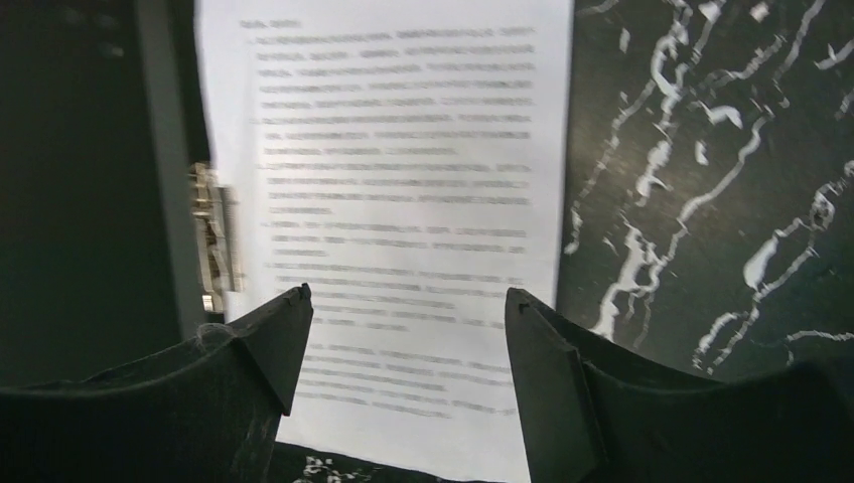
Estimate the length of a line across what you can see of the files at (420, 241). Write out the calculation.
Real span ≈ 20.0 cm
Edge pixels: (236, 241), (558, 241)
Span in the image = 558 - 236 = 322 px
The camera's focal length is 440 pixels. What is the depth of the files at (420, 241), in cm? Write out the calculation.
Distance from the camera = focal length · real span / span in the image = 440 · 20.0 / 322 = 27.3 cm
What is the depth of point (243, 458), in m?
0.094
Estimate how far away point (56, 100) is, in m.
0.307
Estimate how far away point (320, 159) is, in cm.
26.2
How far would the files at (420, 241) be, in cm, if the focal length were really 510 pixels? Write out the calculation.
Distance from the camera = focal length · real span / span in the image = 510 · 20.0 / 322 = 31.7 cm
